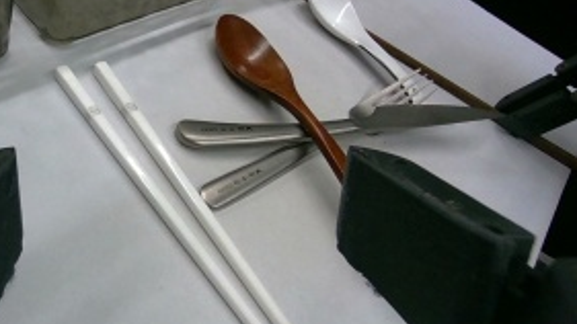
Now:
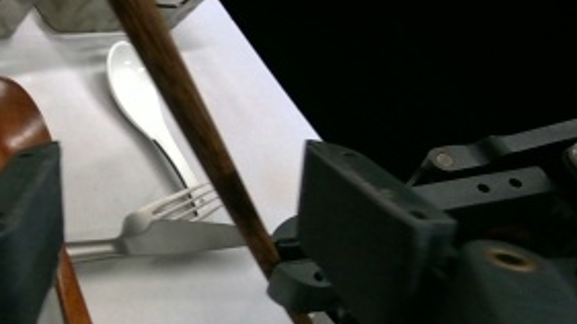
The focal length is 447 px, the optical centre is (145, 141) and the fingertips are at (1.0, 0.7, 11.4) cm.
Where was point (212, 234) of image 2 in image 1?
[434, 113]
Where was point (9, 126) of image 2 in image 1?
[243, 50]
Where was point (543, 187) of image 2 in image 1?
out of view
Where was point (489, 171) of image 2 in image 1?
out of view
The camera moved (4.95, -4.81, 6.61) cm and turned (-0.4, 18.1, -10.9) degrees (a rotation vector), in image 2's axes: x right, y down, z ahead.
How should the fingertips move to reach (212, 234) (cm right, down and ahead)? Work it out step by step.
Same point in image 1: (434, 113)
Lens distortion: small
With the camera's turn undone = (434, 113) rotated by (0.4, -18.1, 10.9) degrees = (264, 149)
Parallax in y = 149 − 234 = -85 px
Pixels from centre = 149 − 141 = 8 px
Depth = (focal length × move down − pixels from centre × move ahead) / parallax = (447 × (-4.81) − 8 × 6.61) / (-85) = (-2150.07 − 52.88) / (-85) = -2202.95 / (-85) = 25.9 cm
Right of the camera = (x − centre x) × depth / focal length = (212 − 145) × 25.9 / 447 = 3.9 cm
Down from the camera = (y − centre y) × depth / focal length = (234 − 141) × 25.9 / 447 = 5.4 cm
From the fingertips = (right, down, depth) − fingertips = (3.9, 5.4, 25.9) − (1.0, 0.7, 11.4) = (2.9, 4.7, 14.5) cm
If I closed now, would that point be between the fingertips? no
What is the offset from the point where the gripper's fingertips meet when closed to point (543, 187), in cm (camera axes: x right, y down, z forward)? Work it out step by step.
Same point in image 1: out of view, so can't triangulate
Depth by eye ≈ 13.6 cm
Right of the camera = (x − centre x) × depth / focal length = (543 − 145) × 13.6 / 447 = 12.1 cm
Down from the camera = (y − centre y) × depth / focal length = (187 − 141) × 13.6 / 447 = 1.4 cm
From the fingertips = (right, down, depth) − fingertips = (12.1, 1.4, 13.6) − (1.0, 0.7, 11.4) = (11.1, 0.7, 2.2) cm
If I closed now, would that point be between the fingertips? no
